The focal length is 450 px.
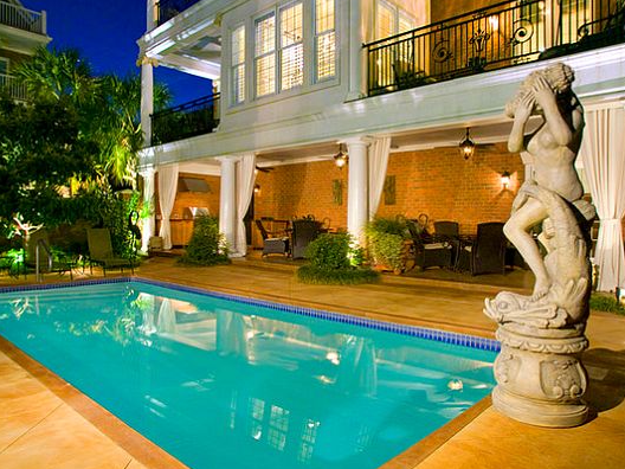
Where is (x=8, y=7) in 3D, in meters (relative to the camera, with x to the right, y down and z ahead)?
(-11.18, -8.34, 16.76)

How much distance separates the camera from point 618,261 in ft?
20.3

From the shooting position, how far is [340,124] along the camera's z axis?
29.4 feet

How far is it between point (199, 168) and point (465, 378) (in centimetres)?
1172

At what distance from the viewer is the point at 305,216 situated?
47.0 feet

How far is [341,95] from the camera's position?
29.4ft

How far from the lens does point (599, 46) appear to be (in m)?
6.21

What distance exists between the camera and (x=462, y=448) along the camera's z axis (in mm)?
2362

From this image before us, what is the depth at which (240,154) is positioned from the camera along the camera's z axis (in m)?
11.3

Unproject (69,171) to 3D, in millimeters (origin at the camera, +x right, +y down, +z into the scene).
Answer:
(-5280, -1375, 9840)

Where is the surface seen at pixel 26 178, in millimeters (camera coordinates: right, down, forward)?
(-5874, -1155, 9316)

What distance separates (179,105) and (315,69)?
577 cm

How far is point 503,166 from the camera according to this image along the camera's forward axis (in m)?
10.4

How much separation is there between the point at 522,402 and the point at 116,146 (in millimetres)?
11460

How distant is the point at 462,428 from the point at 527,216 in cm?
134

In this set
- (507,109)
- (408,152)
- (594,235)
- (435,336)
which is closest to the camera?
(507,109)

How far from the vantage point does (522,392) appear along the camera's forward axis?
2.71 metres

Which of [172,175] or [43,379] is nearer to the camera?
[43,379]

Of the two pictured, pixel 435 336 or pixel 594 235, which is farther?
pixel 594 235

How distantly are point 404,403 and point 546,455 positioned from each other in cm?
140

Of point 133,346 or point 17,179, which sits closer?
point 133,346

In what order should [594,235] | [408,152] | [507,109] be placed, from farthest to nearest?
[408,152]
[594,235]
[507,109]

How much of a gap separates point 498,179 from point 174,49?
972 cm
